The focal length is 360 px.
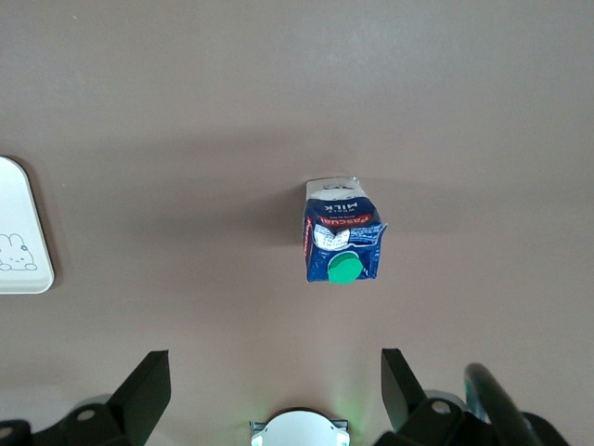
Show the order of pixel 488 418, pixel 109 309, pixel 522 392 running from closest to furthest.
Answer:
pixel 488 418, pixel 109 309, pixel 522 392

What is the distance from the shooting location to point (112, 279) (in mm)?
579

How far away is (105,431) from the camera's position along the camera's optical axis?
9.6cm

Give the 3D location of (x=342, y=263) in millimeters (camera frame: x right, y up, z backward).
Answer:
(40, -36, -337)

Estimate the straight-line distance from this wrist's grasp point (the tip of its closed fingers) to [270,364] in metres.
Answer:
0.513

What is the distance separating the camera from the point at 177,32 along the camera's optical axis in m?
0.451

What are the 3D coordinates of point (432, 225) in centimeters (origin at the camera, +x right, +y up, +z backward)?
(20.0, -0.1, -54.1)

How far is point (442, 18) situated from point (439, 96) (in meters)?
0.092

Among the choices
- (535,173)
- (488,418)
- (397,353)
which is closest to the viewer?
(488,418)

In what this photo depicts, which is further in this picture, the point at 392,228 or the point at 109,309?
the point at 109,309

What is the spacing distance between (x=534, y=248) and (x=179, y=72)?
0.579 meters

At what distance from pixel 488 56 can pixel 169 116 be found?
1.402 ft

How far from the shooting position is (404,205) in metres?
0.530

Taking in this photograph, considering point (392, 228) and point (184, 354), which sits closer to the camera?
point (392, 228)

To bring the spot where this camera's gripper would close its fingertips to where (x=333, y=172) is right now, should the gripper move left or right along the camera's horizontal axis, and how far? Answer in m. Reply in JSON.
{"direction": "right", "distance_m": 0.060}

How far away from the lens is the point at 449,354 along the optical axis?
627mm

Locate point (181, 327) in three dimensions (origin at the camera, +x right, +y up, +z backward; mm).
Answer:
(-201, -176, -611)

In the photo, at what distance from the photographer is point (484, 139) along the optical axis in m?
0.495

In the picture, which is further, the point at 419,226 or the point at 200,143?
the point at 419,226

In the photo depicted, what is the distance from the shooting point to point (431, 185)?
51.9 centimetres

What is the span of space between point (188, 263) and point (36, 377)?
38.8 centimetres

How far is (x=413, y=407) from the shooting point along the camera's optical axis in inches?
4.45

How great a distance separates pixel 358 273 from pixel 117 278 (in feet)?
1.384

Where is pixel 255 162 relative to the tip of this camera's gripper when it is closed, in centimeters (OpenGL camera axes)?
(-5.1, 14.8, -34.6)

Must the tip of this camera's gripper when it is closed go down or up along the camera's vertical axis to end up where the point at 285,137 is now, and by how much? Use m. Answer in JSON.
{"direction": "up", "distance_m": 0.180}

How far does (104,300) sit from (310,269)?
0.420 meters

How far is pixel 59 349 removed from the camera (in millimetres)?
631
